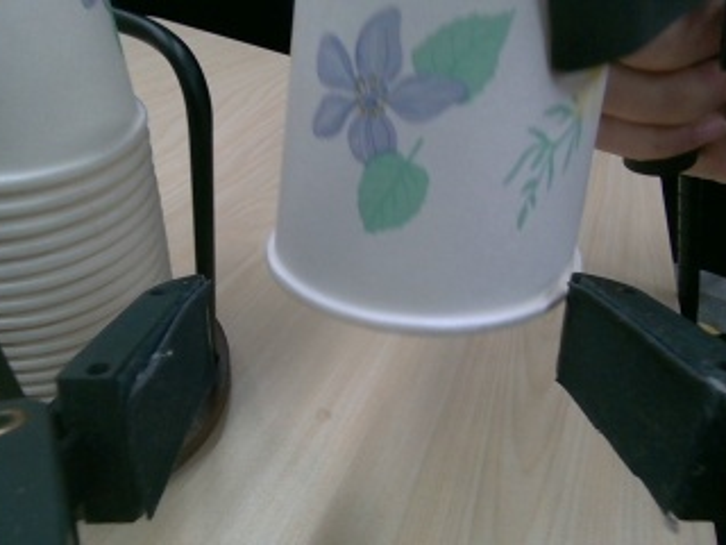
Along the viewing direction, how far away is the point at (386, 235)? 3.5 inches.
Range to the point at (41, 223)? 4.2 inches.
So how far away from us is the point at (663, 266) in this picture? 13.2 inches.
Find the distance between the point at (361, 178) and the camera. 3.4 inches.
